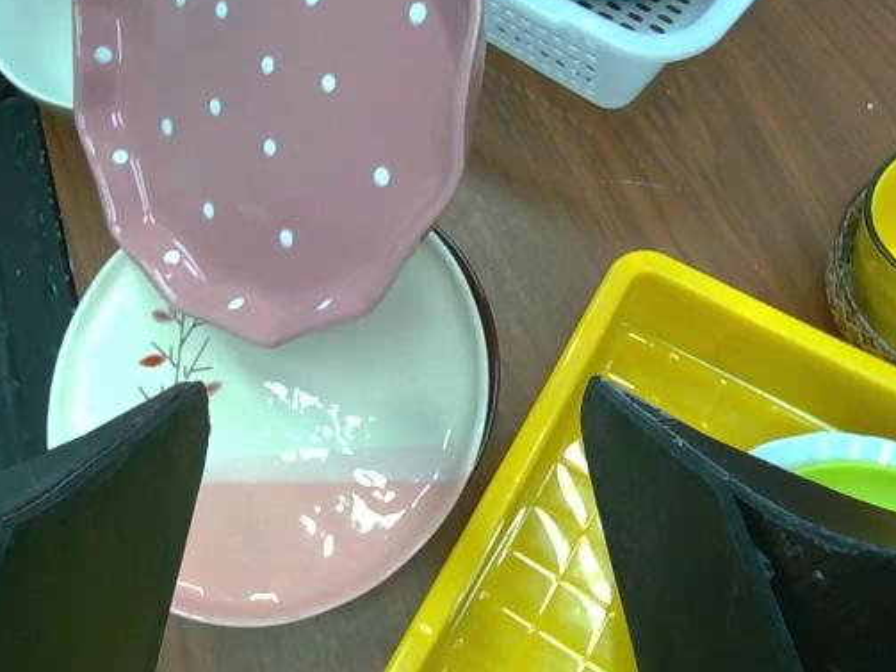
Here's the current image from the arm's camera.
Q1. If this photo were mirrored left to right, would the part of the cream-pink plate @ (280, 50) end up on the right half?
A) yes B) no
A1. A)

Q2. With the camera turning rightward, would whatever is at the centre of the current view leave the shot earlier or later than the cream-pink plate @ (280, 50)?
A) earlier B) later
A2. B)

